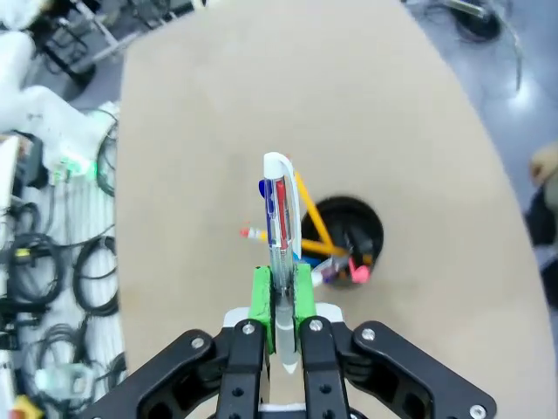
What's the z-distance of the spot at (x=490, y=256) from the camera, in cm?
roughly 33.9 centimeters

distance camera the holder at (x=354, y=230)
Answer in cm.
roughly 30.1 centimeters

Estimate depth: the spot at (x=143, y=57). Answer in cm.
roughly 58.7 centimeters

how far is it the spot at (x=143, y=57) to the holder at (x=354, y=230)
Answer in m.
roughly 0.593 meters

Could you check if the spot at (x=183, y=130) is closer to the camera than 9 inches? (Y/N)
N

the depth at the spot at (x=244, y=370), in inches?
roughly 3.3 inches

